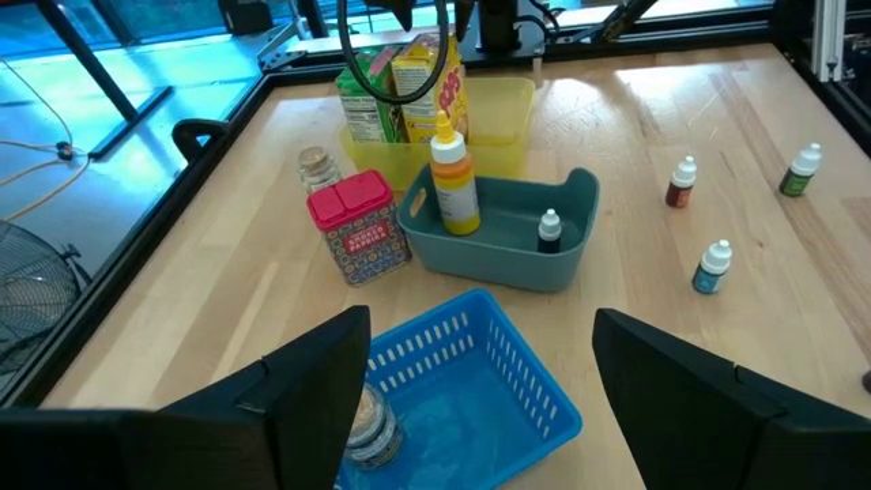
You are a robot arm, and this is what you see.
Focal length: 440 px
- Suppose the jar near (319, 170) is slid to the right in the camera's view while the gripper stays still. Relative to the gripper, is the jar near (319, 170) moving toward it or away from it?
- Toward it
- After giving the photo a quarter turn to the left, is the gripper below or above the jar near (319, 170)?
- Above
